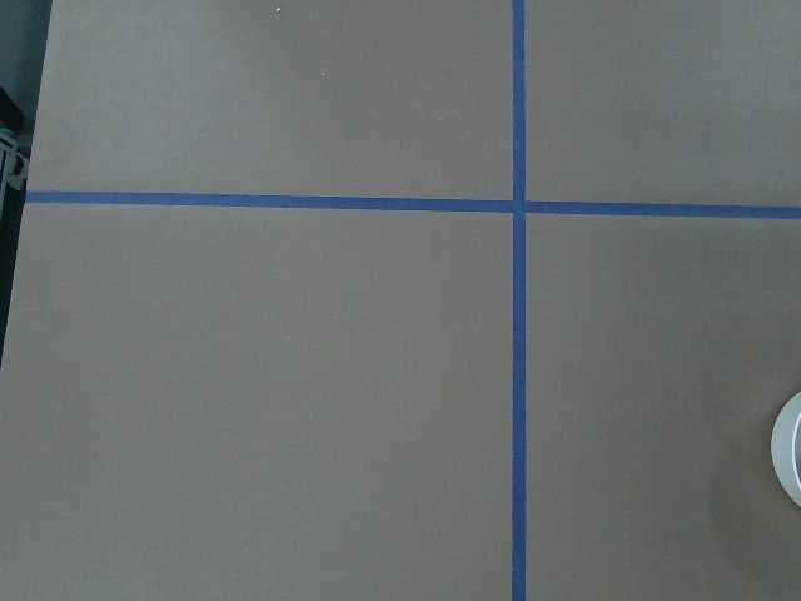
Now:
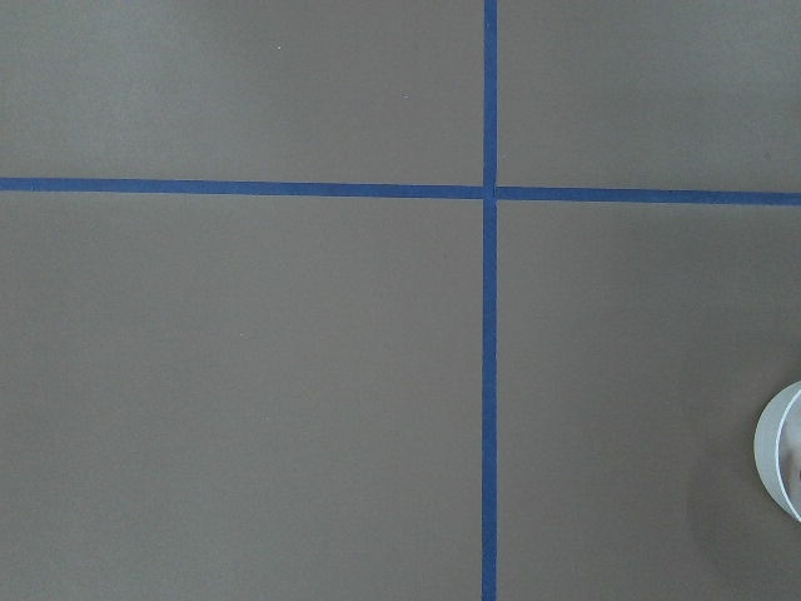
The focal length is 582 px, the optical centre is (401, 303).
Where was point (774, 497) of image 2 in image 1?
[793, 498]
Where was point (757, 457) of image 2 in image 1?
[775, 458]
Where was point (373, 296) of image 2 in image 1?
[410, 302]
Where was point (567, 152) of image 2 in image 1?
[591, 169]
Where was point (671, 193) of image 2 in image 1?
[690, 207]
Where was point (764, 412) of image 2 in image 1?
[780, 413]
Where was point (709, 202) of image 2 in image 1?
[725, 216]
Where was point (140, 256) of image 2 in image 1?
[194, 263]
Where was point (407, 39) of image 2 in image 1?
[441, 65]
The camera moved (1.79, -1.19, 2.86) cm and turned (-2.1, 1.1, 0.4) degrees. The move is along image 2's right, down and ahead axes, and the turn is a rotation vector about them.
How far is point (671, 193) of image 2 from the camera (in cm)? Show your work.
In image 1: (690, 207)
Lens distortion: small
With the camera's turn undone = (690, 207) rotated by (2.1, -1.1, -0.4) degrees = (677, 184)
Disparity in y = 184 - 193 = -9 px, too small to triangulate
Estimated depth ≈ 42.5 cm
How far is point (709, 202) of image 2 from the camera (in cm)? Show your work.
In image 1: (725, 216)
Lens distortion: small
With the camera's turn undone = (725, 216) rotated by (2.1, -1.1, -0.4) degrees = (712, 193)
Disparity in y = 193 - 202 = -9 px, too small to triangulate
Estimated depth ≈ 42.4 cm
